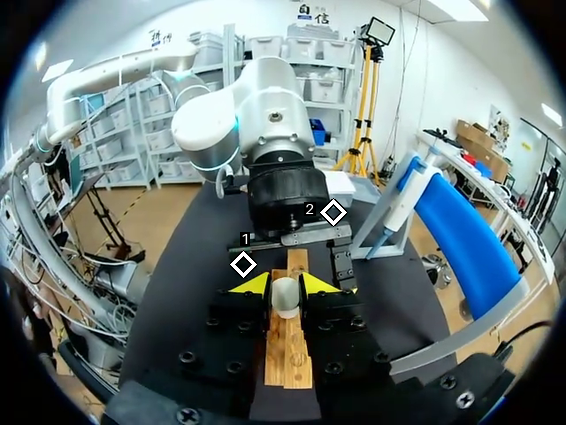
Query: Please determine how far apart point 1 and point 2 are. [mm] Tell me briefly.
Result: A string stretched from point 1 to point 2 would measure 419 millimeters.
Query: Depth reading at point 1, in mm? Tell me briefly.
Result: The depth of point 1 is 186 millimeters.
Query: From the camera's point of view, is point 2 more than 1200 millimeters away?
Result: no
